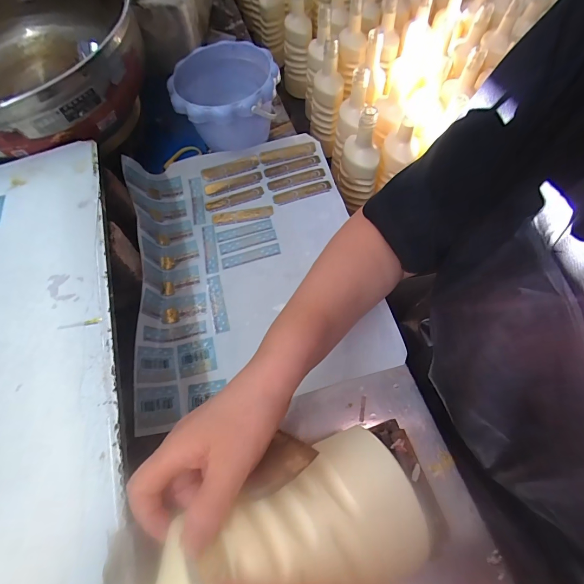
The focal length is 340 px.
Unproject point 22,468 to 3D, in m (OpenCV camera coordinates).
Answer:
(-0.217, 0.142, 0.271)

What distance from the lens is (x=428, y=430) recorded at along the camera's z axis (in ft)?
1.256

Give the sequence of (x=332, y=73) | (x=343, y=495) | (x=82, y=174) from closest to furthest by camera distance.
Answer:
(x=343, y=495)
(x=82, y=174)
(x=332, y=73)

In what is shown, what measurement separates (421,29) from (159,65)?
0.623m

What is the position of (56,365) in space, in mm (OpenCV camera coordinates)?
(-210, 66, 301)

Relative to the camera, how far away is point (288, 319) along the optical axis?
27.6 cm

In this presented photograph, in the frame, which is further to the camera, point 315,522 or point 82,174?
point 82,174

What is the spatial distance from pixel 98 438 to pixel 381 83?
0.979 m

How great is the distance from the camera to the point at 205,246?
49.3 cm

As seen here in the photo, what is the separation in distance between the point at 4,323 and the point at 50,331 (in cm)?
5.0

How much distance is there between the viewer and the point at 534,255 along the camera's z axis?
21.6 centimetres

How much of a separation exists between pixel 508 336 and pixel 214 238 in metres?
0.388

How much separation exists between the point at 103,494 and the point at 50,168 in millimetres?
355

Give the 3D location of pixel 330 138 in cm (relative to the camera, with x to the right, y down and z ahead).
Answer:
(9.6, -38.1, 83.6)

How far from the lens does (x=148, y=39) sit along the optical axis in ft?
1.892

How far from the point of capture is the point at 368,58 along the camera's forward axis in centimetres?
71.8

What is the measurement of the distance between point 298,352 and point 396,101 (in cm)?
64.2

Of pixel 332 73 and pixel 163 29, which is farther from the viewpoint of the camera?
pixel 332 73

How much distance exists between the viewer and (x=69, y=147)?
0.398 metres

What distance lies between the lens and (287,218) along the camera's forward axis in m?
0.501

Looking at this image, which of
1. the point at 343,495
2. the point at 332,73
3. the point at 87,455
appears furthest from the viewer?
the point at 332,73

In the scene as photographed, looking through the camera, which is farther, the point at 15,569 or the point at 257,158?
the point at 257,158

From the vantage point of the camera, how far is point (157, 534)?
0.229m
